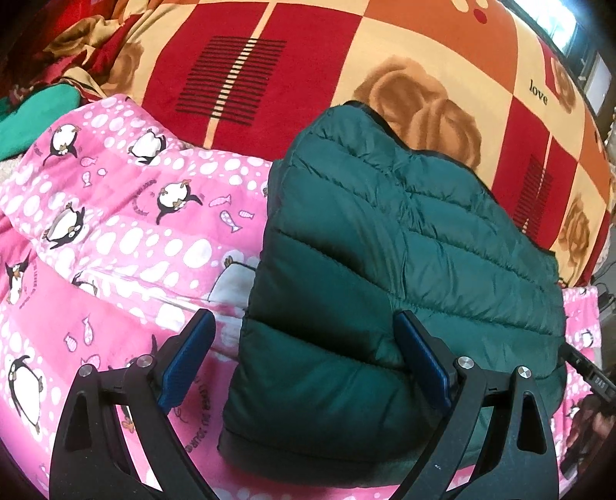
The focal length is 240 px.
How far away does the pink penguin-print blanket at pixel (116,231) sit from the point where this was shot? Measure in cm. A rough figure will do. Roughly 15 centimetres
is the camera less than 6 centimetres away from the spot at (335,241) No
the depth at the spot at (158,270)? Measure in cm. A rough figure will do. Roughly 14 centimetres
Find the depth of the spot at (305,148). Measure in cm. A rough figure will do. Roughly 14 centimetres
